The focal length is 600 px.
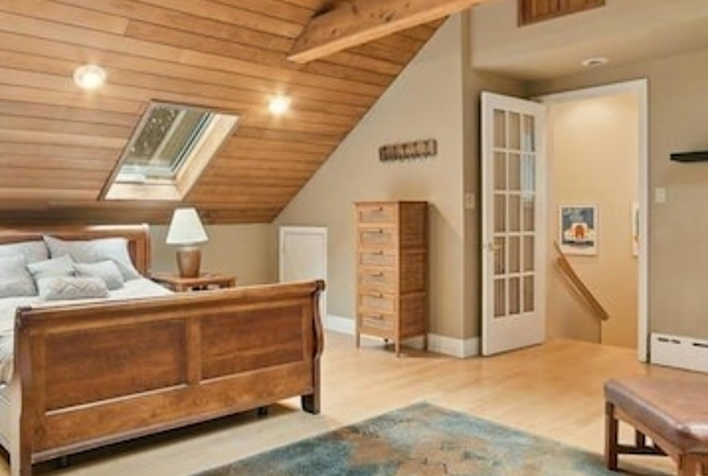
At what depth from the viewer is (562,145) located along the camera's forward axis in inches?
282

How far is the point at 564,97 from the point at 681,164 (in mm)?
1118

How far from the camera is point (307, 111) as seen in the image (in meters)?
5.31

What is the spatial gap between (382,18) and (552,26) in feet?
4.65

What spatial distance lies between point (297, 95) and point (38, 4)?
2241 mm

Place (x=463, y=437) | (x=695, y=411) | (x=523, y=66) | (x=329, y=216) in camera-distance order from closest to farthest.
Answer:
(x=695, y=411) < (x=463, y=437) < (x=523, y=66) < (x=329, y=216)

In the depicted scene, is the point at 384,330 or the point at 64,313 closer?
the point at 64,313

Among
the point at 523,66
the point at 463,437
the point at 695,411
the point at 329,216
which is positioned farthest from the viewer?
the point at 329,216

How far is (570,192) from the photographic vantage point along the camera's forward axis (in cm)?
717

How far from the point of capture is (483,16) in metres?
4.92

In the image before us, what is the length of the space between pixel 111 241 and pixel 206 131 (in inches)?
49.8

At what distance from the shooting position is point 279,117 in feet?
17.2

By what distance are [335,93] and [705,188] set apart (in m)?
2.93

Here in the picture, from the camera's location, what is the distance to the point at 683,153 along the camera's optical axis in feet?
15.5

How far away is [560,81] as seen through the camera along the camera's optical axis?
544 cm

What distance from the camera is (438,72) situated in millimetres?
5082

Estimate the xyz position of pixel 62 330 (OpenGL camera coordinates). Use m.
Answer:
(-1.30, -0.41, -2.59)

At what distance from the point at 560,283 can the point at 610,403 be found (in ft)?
12.9

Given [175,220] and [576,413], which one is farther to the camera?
[175,220]

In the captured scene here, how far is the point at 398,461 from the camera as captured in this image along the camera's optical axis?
116 inches

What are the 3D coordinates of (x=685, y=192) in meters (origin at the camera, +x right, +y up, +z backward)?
(2.46, 0.35, -4.77)

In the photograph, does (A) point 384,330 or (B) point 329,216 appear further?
(B) point 329,216

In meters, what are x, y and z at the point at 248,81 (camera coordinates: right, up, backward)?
(-0.85, 1.24, -4.67)
